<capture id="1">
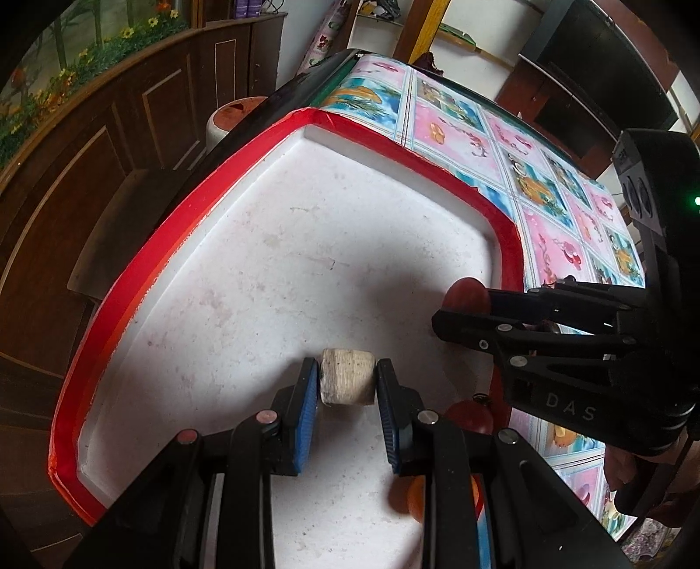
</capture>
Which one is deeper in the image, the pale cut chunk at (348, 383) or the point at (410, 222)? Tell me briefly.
Looks like the point at (410, 222).
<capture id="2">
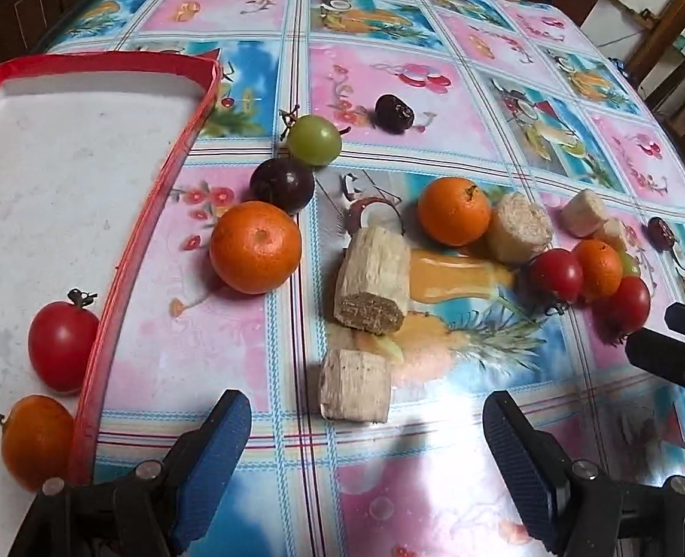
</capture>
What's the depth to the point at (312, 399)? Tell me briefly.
Looks like 0.14 meters.
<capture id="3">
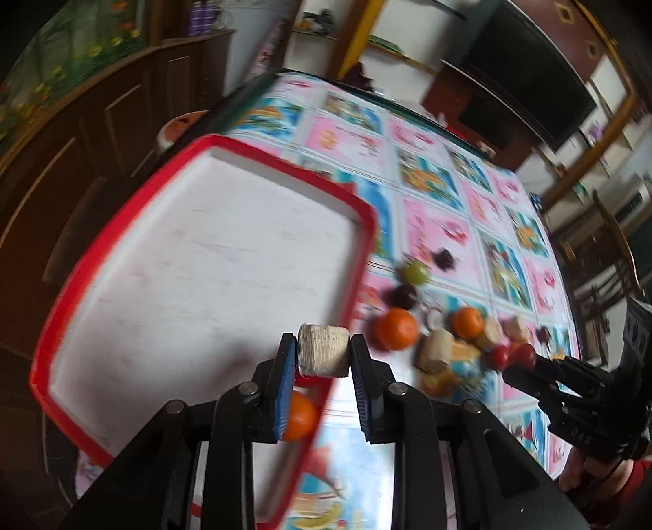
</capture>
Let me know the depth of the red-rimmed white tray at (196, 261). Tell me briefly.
About 0.18 meters from the camera.
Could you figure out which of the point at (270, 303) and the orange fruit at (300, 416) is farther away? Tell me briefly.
The point at (270, 303) is the more distant one.
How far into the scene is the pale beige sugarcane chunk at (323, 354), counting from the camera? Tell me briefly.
The camera is 0.11 meters from the pale beige sugarcane chunk at (323, 354).
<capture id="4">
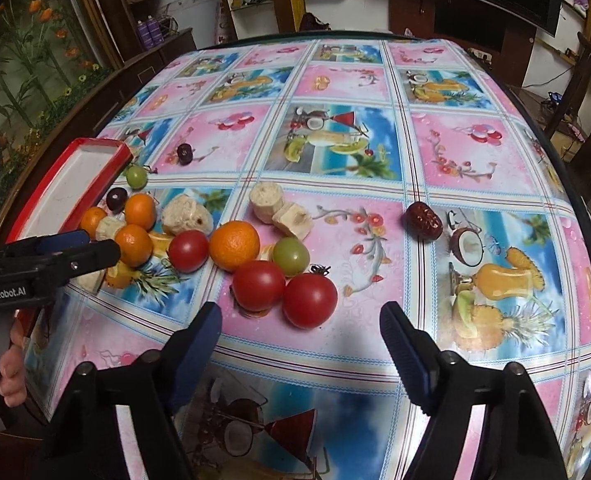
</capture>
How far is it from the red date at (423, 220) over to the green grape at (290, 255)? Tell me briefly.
~0.09 meters
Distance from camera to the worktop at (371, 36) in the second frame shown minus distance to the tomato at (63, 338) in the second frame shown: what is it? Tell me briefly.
The gap is 0.17 meters.
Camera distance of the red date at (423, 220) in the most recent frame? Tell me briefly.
Roughly 0.16 meters from the viewpoint.
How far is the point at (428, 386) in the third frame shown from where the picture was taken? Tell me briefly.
The point at (428, 386) in the third frame shown sits about 0.20 meters away.
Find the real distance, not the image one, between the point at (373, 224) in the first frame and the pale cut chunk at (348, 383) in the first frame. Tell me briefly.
roughly 0.11 meters
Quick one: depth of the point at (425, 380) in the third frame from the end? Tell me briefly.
Approximately 0.15 meters.
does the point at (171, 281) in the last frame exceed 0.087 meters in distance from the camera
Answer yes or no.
Yes.
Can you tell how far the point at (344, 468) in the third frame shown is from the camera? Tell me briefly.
The camera is 0.15 meters from the point at (344, 468) in the third frame shown.
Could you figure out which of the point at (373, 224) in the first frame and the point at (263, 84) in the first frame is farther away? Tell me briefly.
It's the point at (263, 84) in the first frame.
